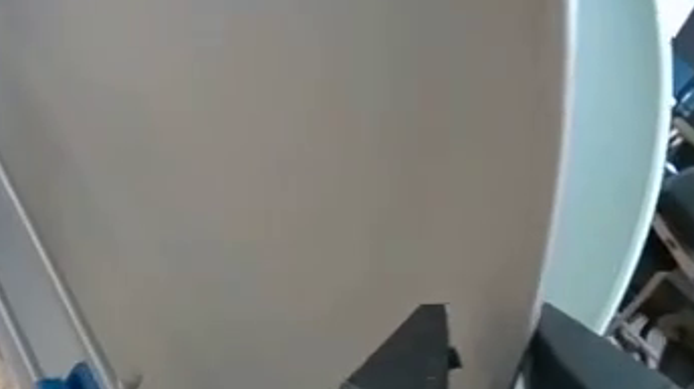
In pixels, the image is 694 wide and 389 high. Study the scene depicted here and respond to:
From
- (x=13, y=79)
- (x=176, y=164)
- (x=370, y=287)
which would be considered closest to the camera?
(x=370, y=287)

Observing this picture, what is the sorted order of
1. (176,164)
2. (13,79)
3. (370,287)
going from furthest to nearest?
(13,79) → (176,164) → (370,287)

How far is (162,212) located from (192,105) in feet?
0.097

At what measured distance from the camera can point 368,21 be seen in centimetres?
12.9

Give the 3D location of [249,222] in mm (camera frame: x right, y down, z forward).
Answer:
(-22, 7, 154)

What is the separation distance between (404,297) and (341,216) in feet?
0.075

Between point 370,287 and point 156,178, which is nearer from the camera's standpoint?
point 370,287

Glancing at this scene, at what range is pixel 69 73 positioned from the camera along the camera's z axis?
7.82 inches

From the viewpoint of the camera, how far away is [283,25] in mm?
146

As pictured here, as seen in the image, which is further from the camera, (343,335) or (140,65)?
(140,65)

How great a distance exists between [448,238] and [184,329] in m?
0.083

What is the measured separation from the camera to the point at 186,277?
6.63 inches

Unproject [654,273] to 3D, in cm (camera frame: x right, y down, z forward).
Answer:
(13.1, 3.3, 26.5)

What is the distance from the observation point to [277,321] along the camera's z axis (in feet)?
0.484

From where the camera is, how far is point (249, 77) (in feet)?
0.505

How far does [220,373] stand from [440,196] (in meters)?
0.076

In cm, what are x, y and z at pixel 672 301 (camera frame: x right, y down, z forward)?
(13.6, 4.4, 25.7)

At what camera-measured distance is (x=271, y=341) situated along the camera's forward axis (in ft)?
0.487

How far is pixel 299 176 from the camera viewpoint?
14.4cm

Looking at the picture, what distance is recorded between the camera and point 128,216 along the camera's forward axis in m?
0.184

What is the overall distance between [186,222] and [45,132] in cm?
6.7
